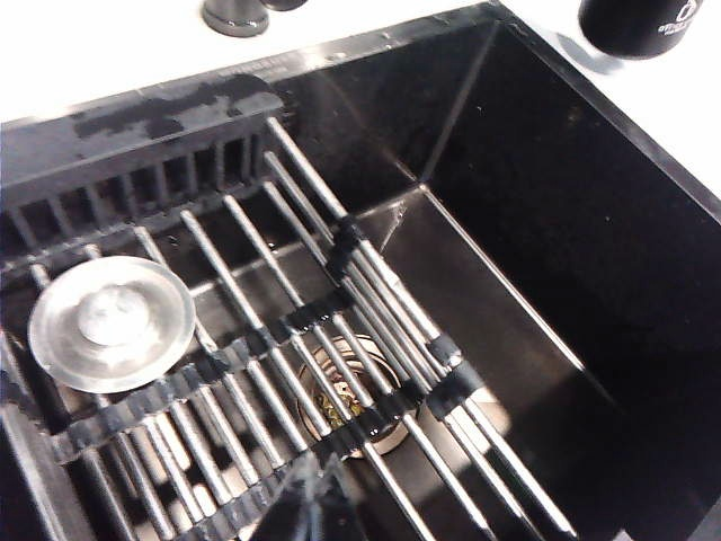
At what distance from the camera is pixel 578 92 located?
42.0cm

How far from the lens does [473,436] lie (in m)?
0.46

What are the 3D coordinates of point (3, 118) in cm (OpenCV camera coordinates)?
(-20.6, -8.6, 28.8)

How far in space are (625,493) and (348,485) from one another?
0.676 feet

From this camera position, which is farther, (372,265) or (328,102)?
(328,102)

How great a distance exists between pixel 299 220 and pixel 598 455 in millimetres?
344

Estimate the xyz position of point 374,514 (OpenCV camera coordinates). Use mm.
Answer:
(4, 195, 413)

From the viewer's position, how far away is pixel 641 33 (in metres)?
0.41

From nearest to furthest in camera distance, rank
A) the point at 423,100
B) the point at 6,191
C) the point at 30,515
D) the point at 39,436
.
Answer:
the point at 30,515, the point at 39,436, the point at 6,191, the point at 423,100

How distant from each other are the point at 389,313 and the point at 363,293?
0.082 feet

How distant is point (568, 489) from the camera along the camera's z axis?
1.449ft

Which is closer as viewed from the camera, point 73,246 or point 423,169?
point 73,246

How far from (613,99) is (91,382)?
0.44 metres

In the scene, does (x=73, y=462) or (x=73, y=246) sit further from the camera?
(x=73, y=246)

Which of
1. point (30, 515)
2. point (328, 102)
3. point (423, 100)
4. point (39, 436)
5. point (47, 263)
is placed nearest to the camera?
point (30, 515)

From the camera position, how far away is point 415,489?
1.400ft

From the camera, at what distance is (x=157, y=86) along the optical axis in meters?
0.32

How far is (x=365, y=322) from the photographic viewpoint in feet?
1.13

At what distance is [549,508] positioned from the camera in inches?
10.18

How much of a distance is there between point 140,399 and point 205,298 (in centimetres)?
18.9

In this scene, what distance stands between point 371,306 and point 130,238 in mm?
168

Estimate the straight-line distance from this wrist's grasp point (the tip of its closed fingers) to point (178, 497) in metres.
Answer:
0.21

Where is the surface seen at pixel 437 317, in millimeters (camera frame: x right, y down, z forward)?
(69, 46, 523)

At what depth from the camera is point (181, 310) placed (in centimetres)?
30.9

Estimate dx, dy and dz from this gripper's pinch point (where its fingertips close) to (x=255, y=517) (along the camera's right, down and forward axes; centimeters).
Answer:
(-5.1, 9.2, 17.6)

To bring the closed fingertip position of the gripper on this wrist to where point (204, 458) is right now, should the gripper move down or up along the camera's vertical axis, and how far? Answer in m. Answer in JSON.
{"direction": "down", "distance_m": 0.064}

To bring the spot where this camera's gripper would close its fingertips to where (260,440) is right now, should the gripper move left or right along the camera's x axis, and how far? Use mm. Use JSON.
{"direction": "left", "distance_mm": 53}
